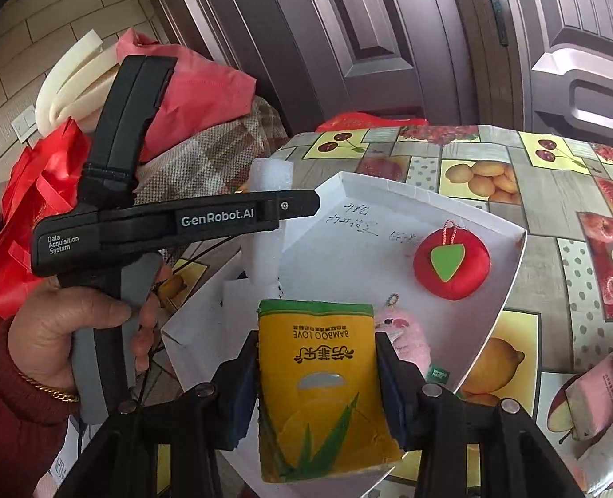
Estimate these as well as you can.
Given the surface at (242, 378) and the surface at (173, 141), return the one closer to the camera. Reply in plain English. Of the surface at (242, 378) and the surface at (173, 141), the shallower in depth is the surface at (242, 378).
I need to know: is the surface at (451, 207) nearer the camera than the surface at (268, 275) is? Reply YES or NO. NO
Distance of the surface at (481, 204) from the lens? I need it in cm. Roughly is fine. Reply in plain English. The photo places the surface at (481, 204) at a depth of 29 cm.
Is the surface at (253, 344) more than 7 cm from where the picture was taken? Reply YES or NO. YES
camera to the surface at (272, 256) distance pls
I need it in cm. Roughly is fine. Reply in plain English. The surface at (272, 256) is at a depth of 20 cm.
